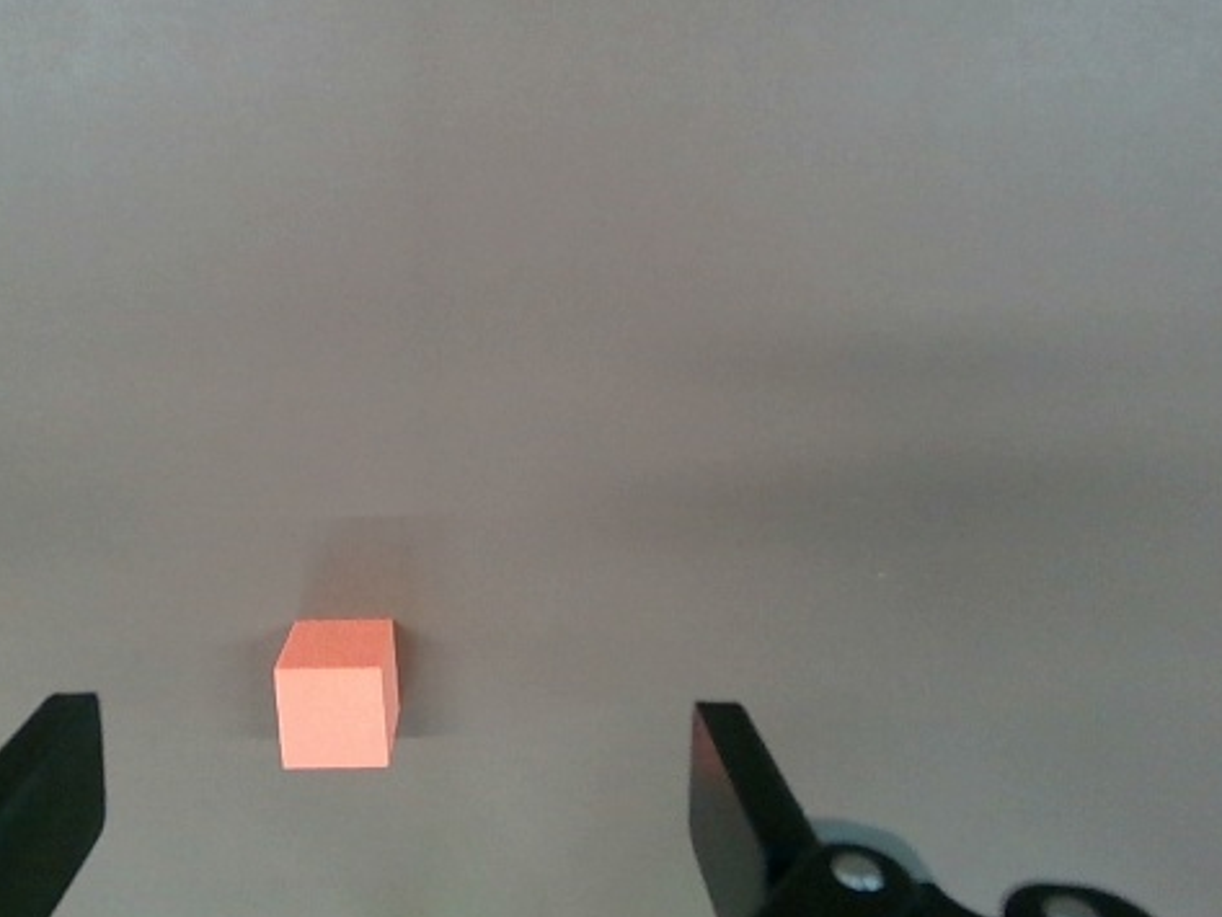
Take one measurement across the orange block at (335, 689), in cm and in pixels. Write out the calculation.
Actual span ≈ 8.1 cm
Edge pixels: (334, 621), (338, 768)
Span in pixels = √((338 − 334)² + (768 − 621)²) = 147 px
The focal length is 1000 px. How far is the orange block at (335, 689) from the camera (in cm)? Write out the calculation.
Distance from the camera = focal length × actual span / span in pixels = 1000 × 8.1 / 147 = 55.1 cm
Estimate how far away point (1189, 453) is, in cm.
56.3
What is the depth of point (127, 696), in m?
0.611
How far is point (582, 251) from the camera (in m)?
0.546
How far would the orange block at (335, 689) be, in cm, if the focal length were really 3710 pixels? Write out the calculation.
Distance from the camera = focal length × actual span / span in pixels = 3710 × 8.1 / 147 = 204.4 cm
